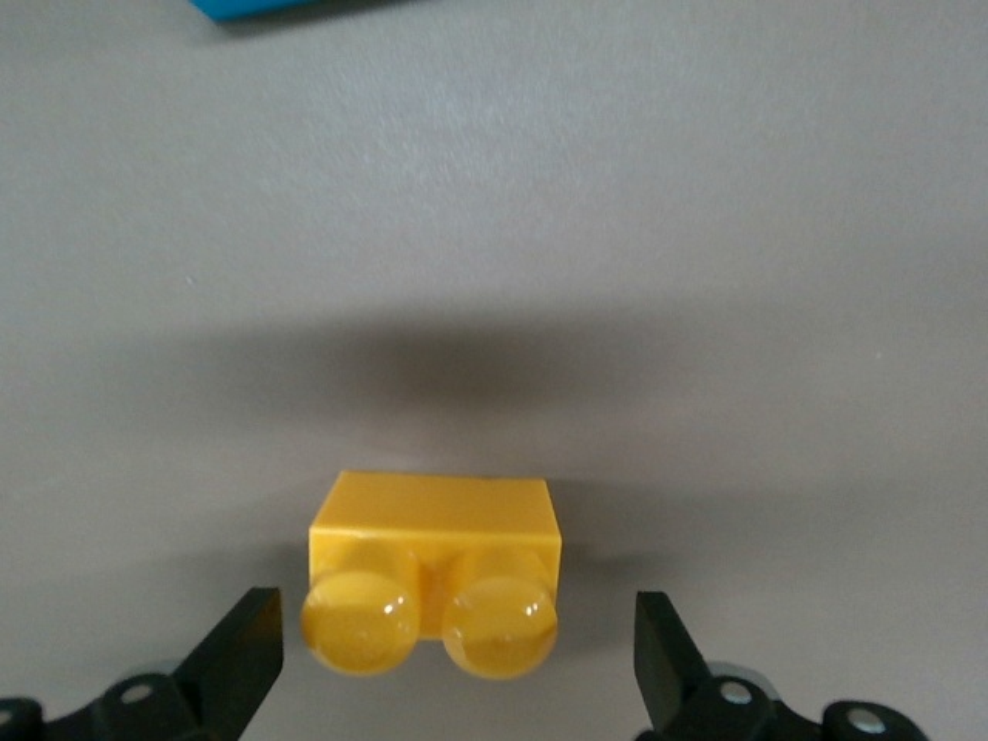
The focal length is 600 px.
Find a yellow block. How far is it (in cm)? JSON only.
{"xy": [417, 556], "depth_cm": 15.2}
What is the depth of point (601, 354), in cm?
17.3
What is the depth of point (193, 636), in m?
0.19
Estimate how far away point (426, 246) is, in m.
0.16
